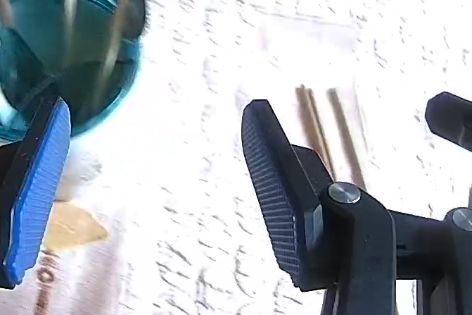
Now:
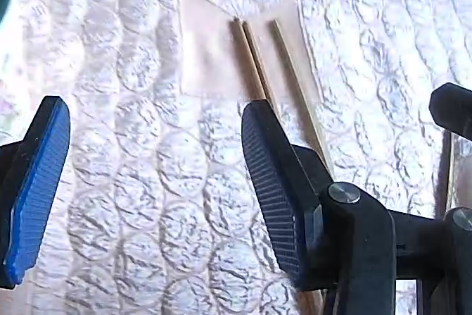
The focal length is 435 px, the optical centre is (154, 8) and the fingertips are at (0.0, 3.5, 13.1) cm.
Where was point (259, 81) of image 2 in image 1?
[321, 140]
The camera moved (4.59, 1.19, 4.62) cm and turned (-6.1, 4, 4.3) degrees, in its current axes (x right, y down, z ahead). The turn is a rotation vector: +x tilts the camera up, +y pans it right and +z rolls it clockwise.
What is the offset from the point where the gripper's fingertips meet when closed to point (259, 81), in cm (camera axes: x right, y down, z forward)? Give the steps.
In image 1: (321, 140)
Lens distortion: too large to triangulate
Depth by eye ≈ 30.0 cm
Right of the camera ≈ 7.5 cm
Down from the camera ≈ 5.2 cm
Offset = (right, down, depth) − fingertips = (7.5, 5.2, 30.0) − (0.0, 3.5, 13.1) = (7.5, 1.7, 16.9) cm
If I closed now, would that point be between the fingertips? no
